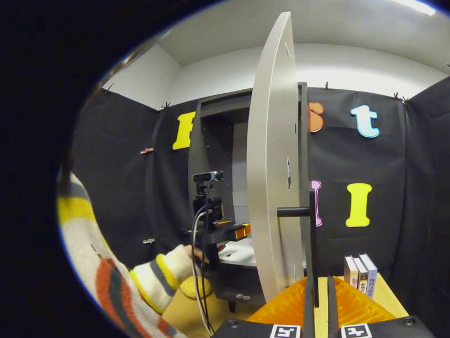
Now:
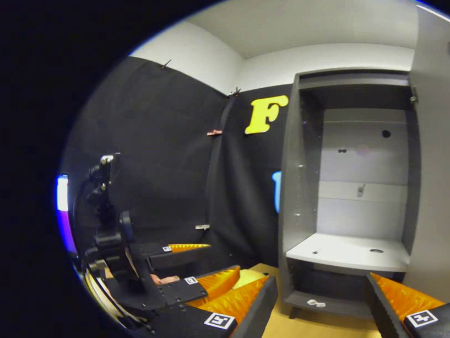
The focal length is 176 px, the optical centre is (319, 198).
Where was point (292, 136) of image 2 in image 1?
[196, 158]
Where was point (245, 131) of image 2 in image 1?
[173, 147]
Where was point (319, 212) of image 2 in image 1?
[235, 219]
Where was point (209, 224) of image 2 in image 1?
[153, 238]
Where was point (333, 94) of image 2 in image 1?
[231, 115]
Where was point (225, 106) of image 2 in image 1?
[156, 123]
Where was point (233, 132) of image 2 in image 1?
[162, 149]
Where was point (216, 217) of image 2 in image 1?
[158, 231]
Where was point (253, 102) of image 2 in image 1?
[179, 117]
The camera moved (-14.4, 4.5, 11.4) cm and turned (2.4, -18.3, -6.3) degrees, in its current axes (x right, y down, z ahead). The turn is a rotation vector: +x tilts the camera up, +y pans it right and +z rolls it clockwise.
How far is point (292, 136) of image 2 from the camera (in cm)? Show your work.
In image 1: (196, 158)
Lens distortion: too large to triangulate
Depth ≈ 43.0 cm
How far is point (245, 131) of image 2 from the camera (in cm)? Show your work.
In image 1: (173, 147)
Lens distortion: too large to triangulate
Depth ≈ 90.2 cm
